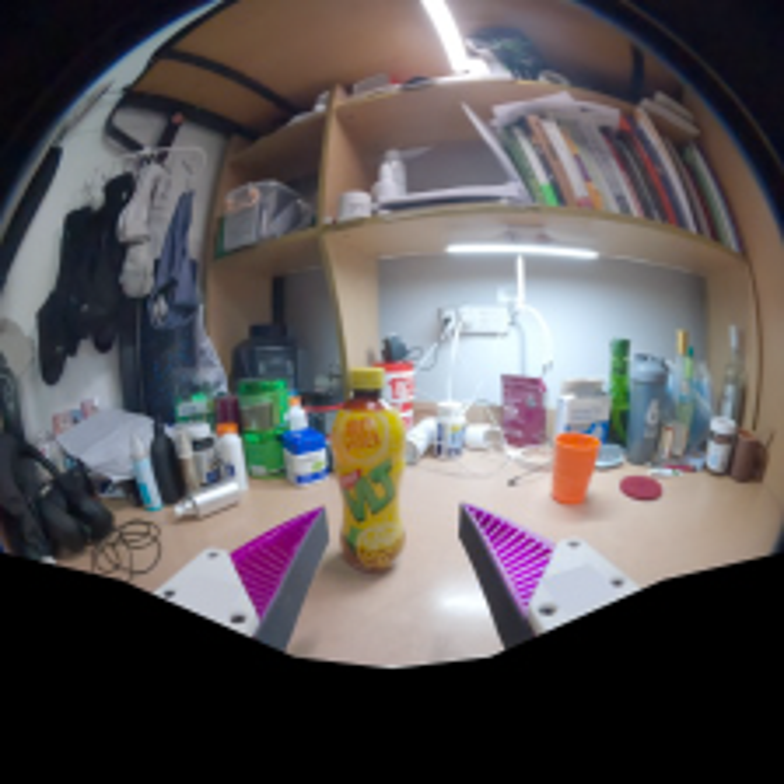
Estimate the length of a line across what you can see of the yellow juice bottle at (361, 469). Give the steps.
Actual span ≈ 5.5 cm
Edges: (337, 469), (400, 469)
Span in the image = 400 - 337 = 63 px
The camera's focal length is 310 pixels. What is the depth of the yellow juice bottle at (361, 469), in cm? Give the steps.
Depth = focal length × actual span / span in the image = 310 × 5.5 / 63 = 27.1 cm
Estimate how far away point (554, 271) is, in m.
0.72
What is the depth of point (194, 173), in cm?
55.6
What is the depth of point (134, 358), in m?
0.54
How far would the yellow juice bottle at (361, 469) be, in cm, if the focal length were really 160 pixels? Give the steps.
Depth = focal length × actual span / span in the image = 160 × 5.5 / 63 = 14.0 cm
